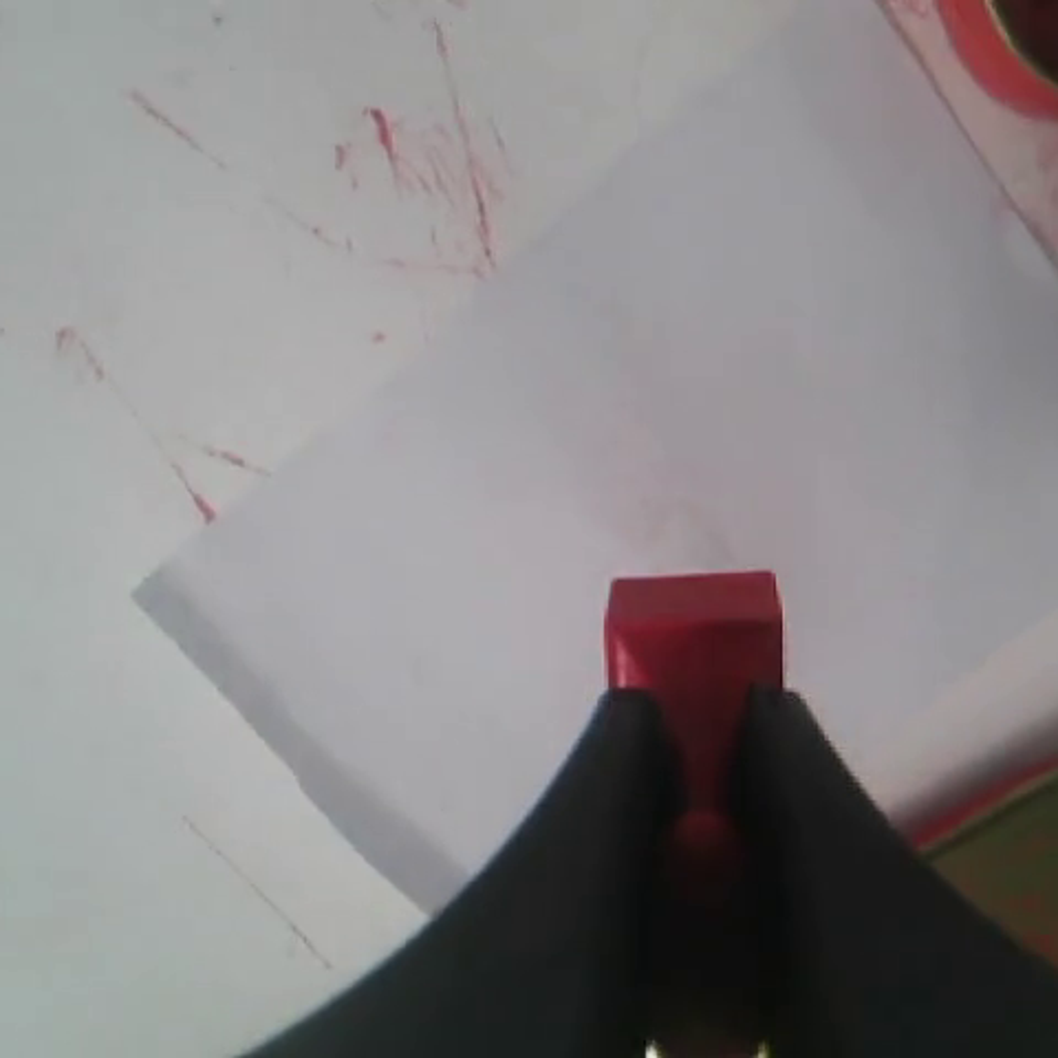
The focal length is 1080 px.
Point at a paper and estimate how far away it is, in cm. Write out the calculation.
Location: (799, 353)
Endpoints: (340, 822), (1023, 227)
Size in pixels = √((1023 - 340)² + (822 - 227)²) = 906 px
Actual size ≈ 15.7 cm
Distance = focal length × actual size / size in pixels = 1080 × 15.7 / 906 = 18.7 cm
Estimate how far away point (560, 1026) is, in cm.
6.1
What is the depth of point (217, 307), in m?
0.176
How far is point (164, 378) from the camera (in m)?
0.178
